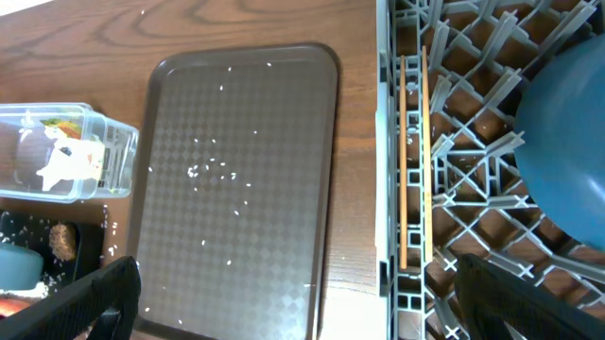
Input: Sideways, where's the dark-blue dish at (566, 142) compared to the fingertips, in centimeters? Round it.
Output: 20cm to the right
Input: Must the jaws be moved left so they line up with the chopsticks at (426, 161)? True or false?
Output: false
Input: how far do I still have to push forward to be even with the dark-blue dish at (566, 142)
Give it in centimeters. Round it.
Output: ~15cm
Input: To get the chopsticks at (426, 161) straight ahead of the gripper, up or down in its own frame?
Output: down
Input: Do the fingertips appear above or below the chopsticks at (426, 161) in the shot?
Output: below
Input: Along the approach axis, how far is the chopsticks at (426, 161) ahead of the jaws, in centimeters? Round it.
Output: ~23cm
